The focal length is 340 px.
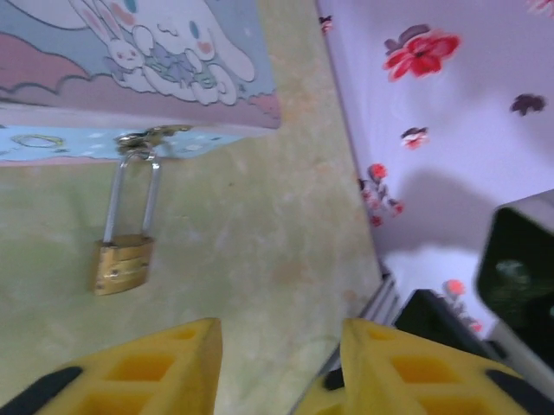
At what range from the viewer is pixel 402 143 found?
1.981ft

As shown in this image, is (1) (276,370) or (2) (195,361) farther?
(1) (276,370)

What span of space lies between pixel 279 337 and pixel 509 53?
0.54 meters

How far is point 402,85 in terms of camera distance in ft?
1.93

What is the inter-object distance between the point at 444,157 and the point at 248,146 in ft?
1.34

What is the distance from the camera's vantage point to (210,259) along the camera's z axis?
0.796 feet

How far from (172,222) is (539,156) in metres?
0.56

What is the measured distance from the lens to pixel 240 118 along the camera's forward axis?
174mm

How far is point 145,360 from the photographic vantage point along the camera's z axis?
71 mm

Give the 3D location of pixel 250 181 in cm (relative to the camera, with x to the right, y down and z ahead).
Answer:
(-2.4, -2.3, 30.5)

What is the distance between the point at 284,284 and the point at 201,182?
5.09 inches

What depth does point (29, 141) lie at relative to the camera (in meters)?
0.12

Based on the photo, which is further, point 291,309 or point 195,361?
point 291,309

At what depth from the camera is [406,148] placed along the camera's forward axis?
23.69 inches

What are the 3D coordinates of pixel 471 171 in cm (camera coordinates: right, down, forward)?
(32.2, -5.9, 56.0)

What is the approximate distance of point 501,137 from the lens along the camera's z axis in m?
0.53

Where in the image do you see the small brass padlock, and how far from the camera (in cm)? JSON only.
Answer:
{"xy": [124, 264], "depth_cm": 16.5}

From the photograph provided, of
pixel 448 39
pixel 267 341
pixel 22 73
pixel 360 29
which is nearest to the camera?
pixel 22 73

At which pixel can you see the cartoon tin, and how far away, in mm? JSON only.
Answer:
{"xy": [130, 52], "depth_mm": 122}
